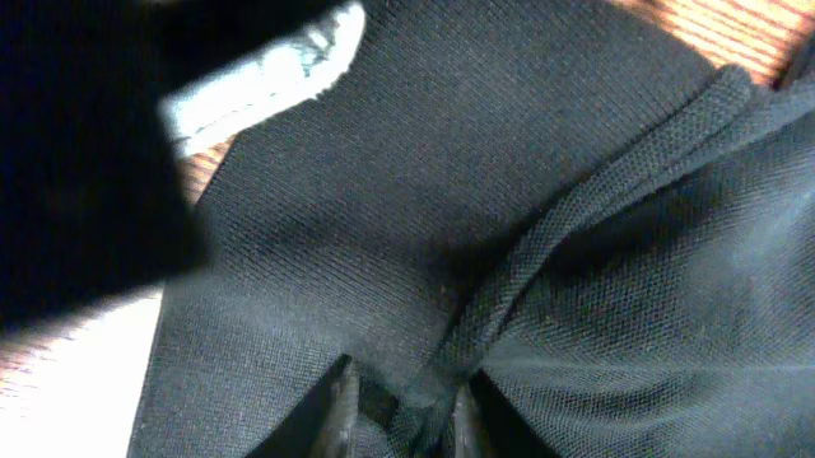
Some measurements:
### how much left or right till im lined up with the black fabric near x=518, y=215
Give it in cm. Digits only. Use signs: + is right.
2.5

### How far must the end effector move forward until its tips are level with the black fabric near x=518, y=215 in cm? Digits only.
1.0

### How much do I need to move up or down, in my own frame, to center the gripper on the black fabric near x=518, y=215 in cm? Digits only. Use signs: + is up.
3.6

